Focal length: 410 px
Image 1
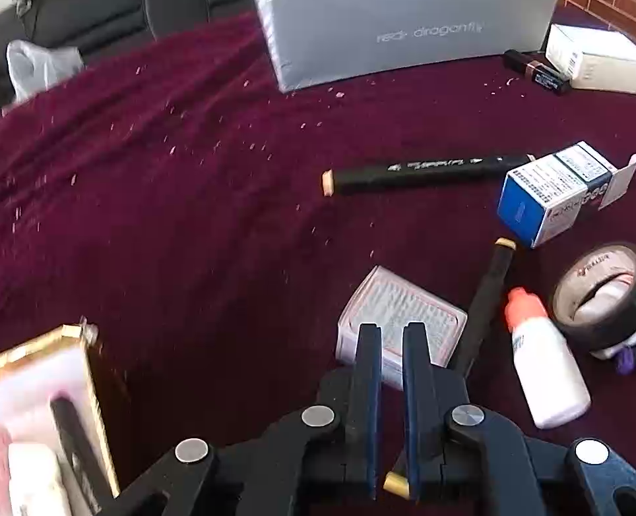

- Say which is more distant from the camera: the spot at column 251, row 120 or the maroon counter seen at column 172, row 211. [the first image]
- The spot at column 251, row 120.
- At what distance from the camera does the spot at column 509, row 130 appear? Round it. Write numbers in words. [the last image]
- Twenty-eight centimetres.
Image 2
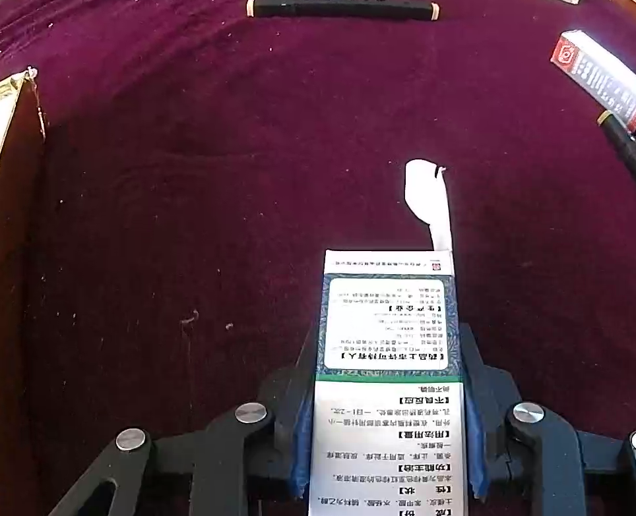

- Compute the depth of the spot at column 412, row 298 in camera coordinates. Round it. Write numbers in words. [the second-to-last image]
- Seventeen centimetres.
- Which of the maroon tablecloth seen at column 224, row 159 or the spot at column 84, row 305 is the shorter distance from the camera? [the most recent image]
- The spot at column 84, row 305.
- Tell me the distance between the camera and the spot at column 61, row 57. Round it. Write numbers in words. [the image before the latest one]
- Eighty-six centimetres.
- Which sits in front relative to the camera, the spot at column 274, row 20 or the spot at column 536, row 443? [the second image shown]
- The spot at column 536, row 443.
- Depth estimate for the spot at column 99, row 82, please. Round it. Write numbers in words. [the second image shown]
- Twenty-three centimetres.
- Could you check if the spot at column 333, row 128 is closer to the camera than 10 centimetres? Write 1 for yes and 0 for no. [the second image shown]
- 0
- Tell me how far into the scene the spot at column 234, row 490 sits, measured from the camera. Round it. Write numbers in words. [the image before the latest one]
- Seven centimetres.
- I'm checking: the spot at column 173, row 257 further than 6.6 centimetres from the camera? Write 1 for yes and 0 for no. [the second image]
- 1
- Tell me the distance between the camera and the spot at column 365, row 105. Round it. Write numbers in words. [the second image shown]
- Twenty centimetres.
